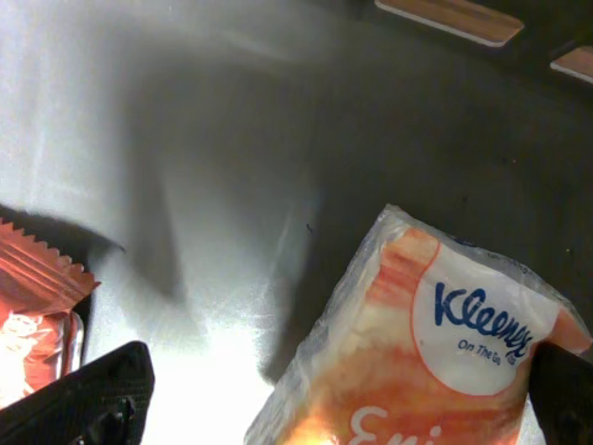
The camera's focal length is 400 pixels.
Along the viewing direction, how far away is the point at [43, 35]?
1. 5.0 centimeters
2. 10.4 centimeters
2

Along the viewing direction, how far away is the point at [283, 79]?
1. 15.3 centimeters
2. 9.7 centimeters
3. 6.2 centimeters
2

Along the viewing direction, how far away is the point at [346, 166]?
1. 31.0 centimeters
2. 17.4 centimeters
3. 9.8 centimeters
3

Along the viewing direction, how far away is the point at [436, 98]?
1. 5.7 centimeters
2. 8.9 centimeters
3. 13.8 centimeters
2

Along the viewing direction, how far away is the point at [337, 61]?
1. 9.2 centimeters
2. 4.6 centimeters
1

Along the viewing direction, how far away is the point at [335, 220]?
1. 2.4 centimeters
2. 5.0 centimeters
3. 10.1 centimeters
3

